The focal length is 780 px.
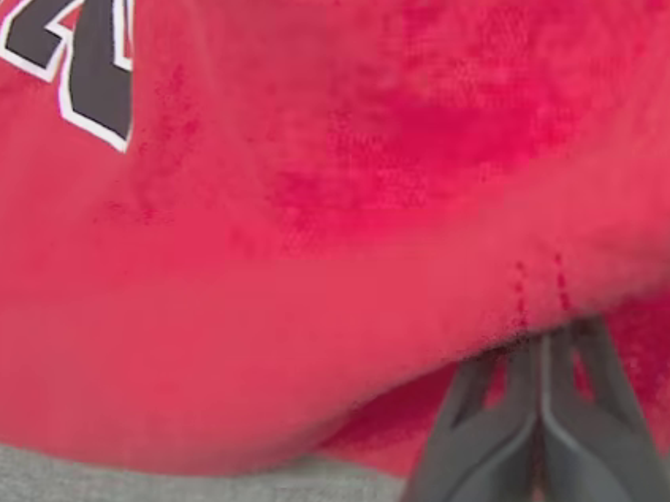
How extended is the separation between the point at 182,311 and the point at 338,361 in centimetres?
4.4

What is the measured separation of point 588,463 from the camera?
0.070 m

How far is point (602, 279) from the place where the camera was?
3.61 inches

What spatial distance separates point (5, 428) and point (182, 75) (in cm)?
7.5

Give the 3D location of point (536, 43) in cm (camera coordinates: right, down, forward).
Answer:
(3.2, -3.4, 12.2)

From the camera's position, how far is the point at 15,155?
0.645 ft

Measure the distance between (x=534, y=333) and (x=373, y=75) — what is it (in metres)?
0.057

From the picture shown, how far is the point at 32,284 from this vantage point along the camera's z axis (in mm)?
180

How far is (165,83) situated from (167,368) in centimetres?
5.8

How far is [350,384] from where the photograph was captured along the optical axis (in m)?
0.116

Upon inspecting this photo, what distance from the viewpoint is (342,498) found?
137mm

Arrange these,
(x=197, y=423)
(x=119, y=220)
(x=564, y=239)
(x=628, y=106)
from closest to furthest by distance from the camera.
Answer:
(x=564, y=239) < (x=628, y=106) < (x=197, y=423) < (x=119, y=220)

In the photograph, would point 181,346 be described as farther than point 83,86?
No

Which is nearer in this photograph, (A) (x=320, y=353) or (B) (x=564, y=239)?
(B) (x=564, y=239)

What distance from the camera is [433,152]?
0.134 metres

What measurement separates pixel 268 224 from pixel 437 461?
0.081 m

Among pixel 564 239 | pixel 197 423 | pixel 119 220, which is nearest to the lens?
pixel 564 239

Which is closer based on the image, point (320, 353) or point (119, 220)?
point (320, 353)

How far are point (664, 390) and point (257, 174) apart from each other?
0.079 metres

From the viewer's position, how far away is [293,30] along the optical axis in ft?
0.441

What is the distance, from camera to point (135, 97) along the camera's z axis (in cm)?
17.3

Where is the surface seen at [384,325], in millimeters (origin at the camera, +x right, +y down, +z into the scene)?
(7, 10, 112)

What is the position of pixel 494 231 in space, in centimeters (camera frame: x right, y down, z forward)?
(2.2, -0.2, 10.7)
